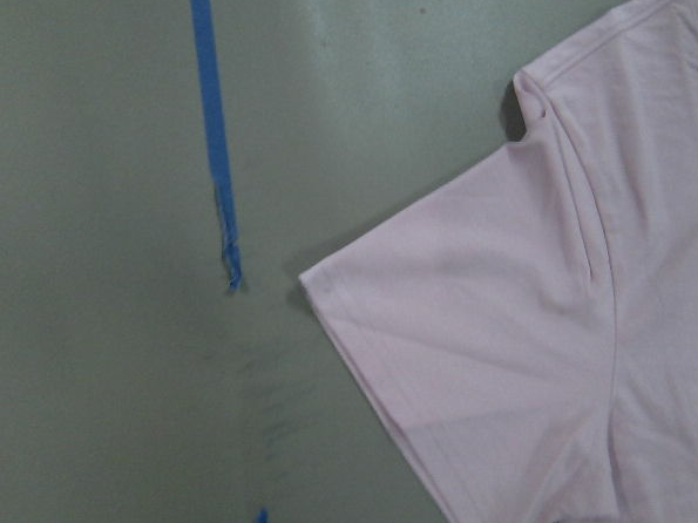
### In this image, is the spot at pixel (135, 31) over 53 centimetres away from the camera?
No.

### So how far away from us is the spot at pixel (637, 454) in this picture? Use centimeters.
29.2

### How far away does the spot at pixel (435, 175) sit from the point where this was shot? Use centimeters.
29.8

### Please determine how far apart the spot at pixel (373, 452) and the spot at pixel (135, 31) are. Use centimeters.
24.7

